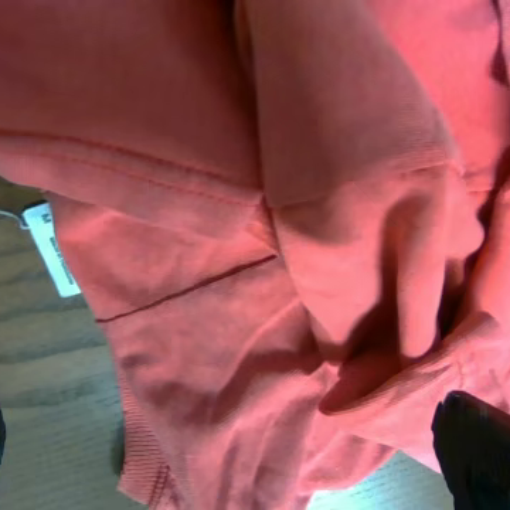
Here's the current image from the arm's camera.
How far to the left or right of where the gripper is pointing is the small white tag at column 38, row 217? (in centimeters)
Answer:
Left by 5.8 cm
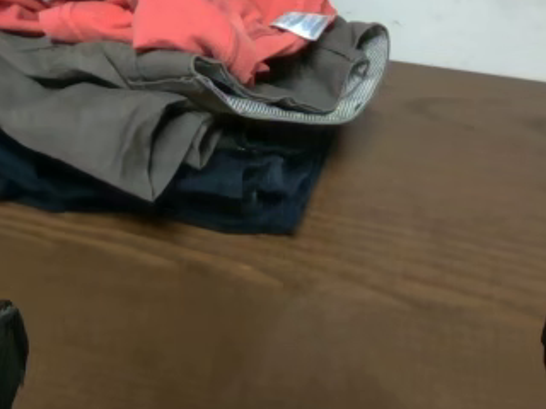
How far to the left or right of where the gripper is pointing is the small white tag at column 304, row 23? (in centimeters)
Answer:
Right by 1.1 cm
